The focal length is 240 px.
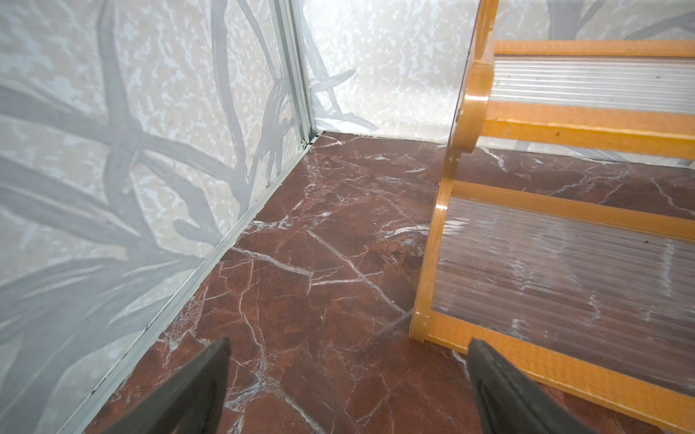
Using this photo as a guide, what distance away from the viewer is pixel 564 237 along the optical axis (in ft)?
0.834

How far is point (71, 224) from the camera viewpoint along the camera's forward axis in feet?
0.673

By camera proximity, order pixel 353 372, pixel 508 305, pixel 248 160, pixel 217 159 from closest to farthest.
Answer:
pixel 353 372
pixel 508 305
pixel 217 159
pixel 248 160

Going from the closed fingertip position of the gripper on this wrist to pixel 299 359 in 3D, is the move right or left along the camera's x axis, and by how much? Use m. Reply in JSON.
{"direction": "left", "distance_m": 0.037}

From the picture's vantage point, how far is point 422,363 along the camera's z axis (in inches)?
7.36

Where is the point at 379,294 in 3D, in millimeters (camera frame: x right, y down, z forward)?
(31, 69, 228)

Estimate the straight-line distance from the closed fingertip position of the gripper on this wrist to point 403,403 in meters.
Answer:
0.113

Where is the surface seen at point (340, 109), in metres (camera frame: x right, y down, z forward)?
(-0.011, -0.192, 0.467)

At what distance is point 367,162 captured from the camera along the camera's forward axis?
0.383 metres

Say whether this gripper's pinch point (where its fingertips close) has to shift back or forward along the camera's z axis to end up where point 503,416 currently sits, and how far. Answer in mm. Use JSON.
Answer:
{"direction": "back", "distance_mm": 21}

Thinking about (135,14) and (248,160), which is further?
(248,160)

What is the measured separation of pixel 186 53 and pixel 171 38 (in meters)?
0.017

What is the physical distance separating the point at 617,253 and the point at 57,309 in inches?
20.07

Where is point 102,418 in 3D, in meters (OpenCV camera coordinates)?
(-0.177, 0.138, 0.176)

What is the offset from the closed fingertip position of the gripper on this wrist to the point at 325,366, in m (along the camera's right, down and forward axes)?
(-0.016, 0.060, 0.095)

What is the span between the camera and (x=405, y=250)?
0.261 meters

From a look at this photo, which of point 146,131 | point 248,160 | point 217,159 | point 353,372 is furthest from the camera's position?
point 248,160

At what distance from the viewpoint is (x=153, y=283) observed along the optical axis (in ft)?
0.900

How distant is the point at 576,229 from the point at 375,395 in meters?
0.264

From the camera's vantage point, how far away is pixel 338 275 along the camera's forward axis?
0.246 metres

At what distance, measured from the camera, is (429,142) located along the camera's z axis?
0.411 meters

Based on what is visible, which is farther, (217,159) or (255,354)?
(217,159)

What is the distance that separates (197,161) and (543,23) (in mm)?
469

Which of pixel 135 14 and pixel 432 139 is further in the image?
pixel 432 139

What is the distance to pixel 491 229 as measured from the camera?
269 mm

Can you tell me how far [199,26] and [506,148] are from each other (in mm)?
443

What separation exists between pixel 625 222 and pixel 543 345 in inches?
6.81
